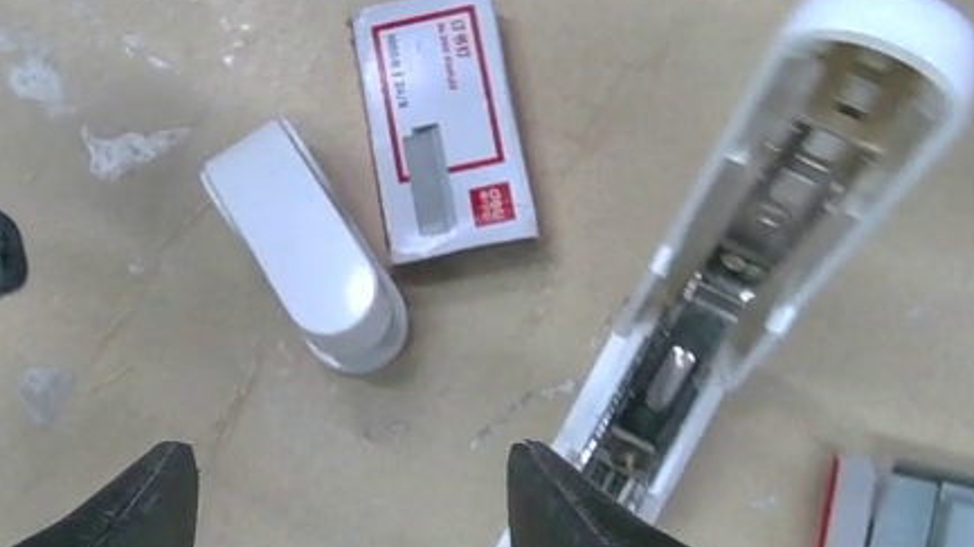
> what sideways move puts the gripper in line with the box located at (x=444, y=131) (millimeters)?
23 millimeters to the right
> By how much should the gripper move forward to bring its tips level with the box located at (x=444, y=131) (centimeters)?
around 11.6 centimeters
